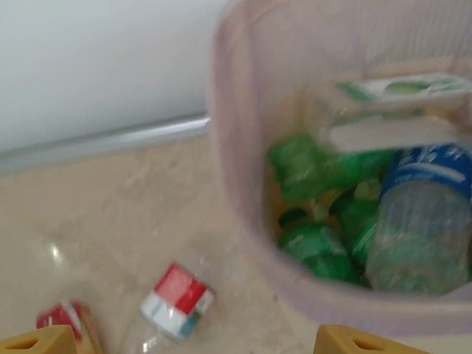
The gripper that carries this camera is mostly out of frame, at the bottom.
Q1. What distance along the pointing axis separates the jaws from the green bottle near (312,243)? Tell me briefly.
A1. Roughly 9.6 inches ahead of the tips.

Q2. In this wrist-cam shot, is the green bottle near (312,243) on the left or the right side of the fingers? Tell me briefly.
A2. That's right.

Q3. The gripper needs to line up with the blue label near (448,166); what side-to-side move does that take? Tell me briefly.
A3. I'd say 7.3 inches to the right.

Q4. What's the distance to the blue label near (448,166) from the camera position? Tell me briefly.
A4. 11.4 inches or so.

